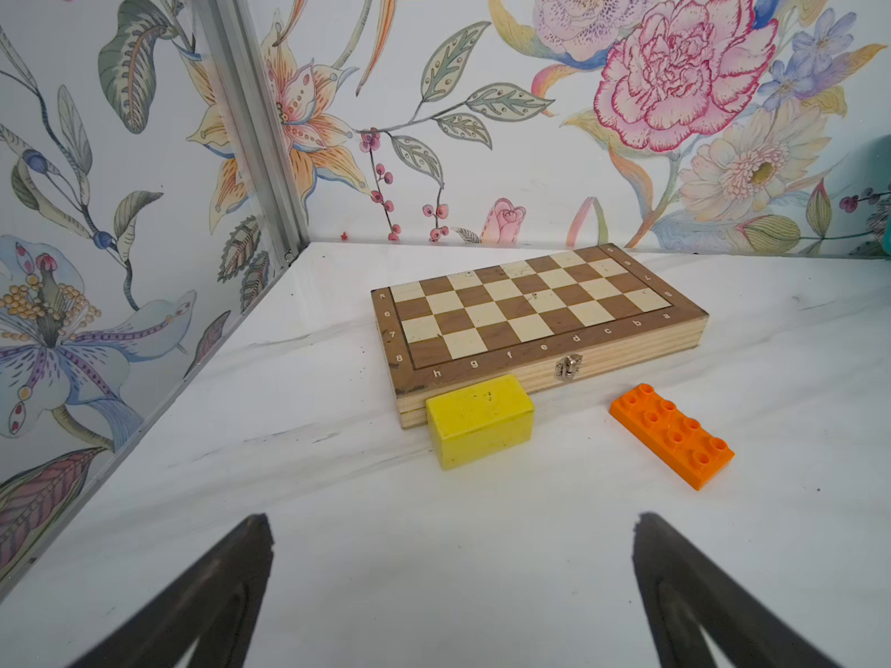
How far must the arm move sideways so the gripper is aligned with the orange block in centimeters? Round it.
right: 14 centimetres
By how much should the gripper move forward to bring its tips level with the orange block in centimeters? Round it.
around 11 centimetres
